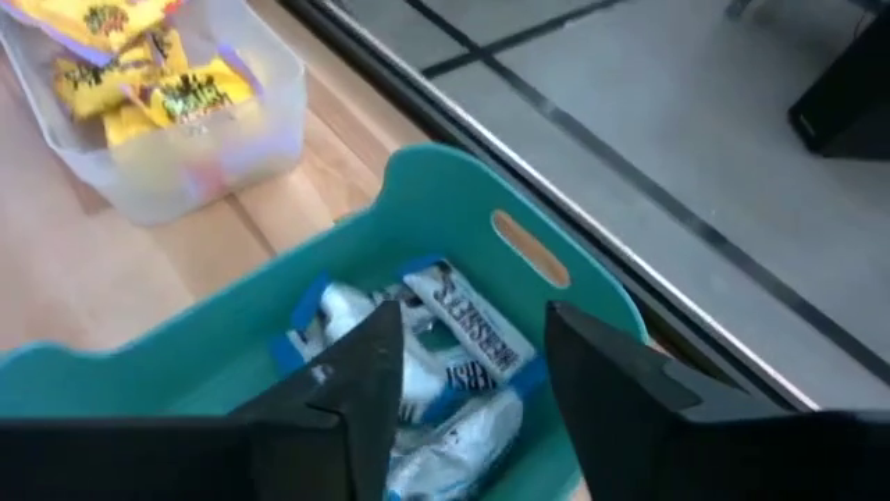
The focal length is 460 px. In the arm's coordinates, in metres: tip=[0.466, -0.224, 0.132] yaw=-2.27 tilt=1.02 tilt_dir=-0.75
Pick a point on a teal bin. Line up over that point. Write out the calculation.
Teal bin: pixel (196, 366)
Where the gripper would land: (448, 438)
Gap right in the picture ≈ -0.112 m
Gap up in the picture ≈ 0.029 m
Picture right, in the arm's axes = (cos(yaw), sin(yaw)) = (cos(-2.27), sin(-2.27)) = (-0.644, -0.765)
Picture up, in the arm's axes = (-sin(yaw), cos(yaw)) = (0.765, -0.644)
Move = gap right · picture right + gap up · picture up = -0.112 · (-0.644, -0.765) + 0.029 · (0.765, -0.644) = (0.094, 0.067) m
New position = tip + move = (0.466, -0.224) + (0.094, 0.067) = (0.560, -0.157) m
Length of the move = √(0.094² + 0.067²) = 0.115 m
Lined up to begin with (within 0.02 m)? 0.115 ≥ 0.02, so no
